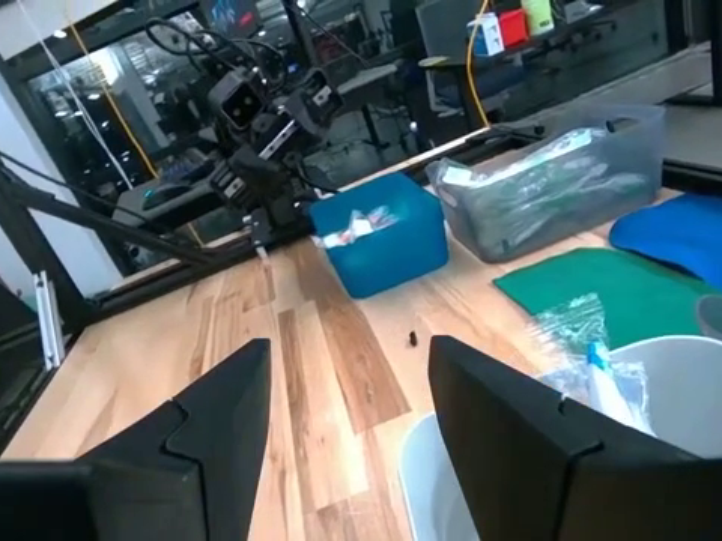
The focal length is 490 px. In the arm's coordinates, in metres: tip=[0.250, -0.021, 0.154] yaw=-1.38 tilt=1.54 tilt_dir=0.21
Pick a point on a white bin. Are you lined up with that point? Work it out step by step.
White bin: pixel (715, 415)
Going straight down, the gripper lands: below the image
Error right in the image ≈ 0.115 m
Error up in the image ≈ 0.065 m
Image right, in the arm's axes = (cos(yaw), sin(yaw)) = (cos(-1.38), sin(-1.38)) = (0.190, -0.982)
Image up, in the arm's axes = (-sin(yaw), cos(yaw)) = (0.982, 0.190)
Move = error right · image right + error up · image up = 0.115 · (0.190, -0.982) + 0.065 · (0.982, 0.190) = (0.086, -0.101) m
Goal = tip + move = (0.250, -0.021) + (0.086, -0.101) = (0.336, -0.122) m
Length of the move = √(0.086² + (-0.101)²) = 0.133 m
Lined up (within 0.02 m)? 0.133 ≥ 0.02, so no
